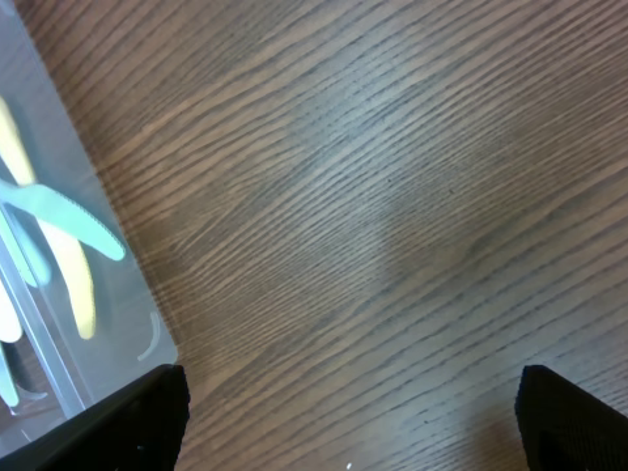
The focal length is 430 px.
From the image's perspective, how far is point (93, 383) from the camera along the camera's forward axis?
1.063 feet

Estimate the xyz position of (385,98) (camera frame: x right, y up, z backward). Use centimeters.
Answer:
(4.1, 7.8, -23.9)

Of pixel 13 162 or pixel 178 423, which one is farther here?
pixel 13 162

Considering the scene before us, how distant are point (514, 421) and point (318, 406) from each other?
4.84 inches

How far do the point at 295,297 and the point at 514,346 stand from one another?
136 millimetres

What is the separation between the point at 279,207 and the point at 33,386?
0.809ft

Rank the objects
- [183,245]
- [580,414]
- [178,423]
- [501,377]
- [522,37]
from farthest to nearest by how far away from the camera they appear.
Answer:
[183,245]
[501,377]
[522,37]
[178,423]
[580,414]

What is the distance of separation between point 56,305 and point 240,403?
5.75 inches

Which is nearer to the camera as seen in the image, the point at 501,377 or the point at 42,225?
the point at 501,377

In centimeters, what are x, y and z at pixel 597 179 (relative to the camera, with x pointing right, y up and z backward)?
(15.3, 3.0, -21.7)

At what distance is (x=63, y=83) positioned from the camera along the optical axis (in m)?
0.29

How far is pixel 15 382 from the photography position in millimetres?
341

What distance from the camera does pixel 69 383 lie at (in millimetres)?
331

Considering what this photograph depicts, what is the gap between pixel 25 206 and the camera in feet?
0.96

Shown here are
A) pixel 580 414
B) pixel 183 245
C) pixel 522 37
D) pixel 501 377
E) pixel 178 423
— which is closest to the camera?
pixel 580 414

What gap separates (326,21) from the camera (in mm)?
241

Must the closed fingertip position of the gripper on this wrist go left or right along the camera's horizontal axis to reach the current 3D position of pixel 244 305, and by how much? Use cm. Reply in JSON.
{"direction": "left", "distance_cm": 5.2}

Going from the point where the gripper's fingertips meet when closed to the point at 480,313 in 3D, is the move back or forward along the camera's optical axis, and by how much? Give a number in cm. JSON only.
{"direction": "forward", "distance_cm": 14.9}

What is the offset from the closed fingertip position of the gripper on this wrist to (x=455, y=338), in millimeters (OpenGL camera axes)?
(79, -27, -155)

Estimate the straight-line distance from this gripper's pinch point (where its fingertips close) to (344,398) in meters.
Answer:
0.20

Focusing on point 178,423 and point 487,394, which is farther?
point 487,394

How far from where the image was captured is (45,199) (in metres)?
0.29

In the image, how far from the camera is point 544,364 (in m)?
0.24

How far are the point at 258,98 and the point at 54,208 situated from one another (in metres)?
0.15

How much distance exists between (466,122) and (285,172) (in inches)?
4.29

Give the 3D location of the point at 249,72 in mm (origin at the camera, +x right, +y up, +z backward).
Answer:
(-38, 98, -257)

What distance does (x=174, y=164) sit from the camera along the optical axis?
27.9cm
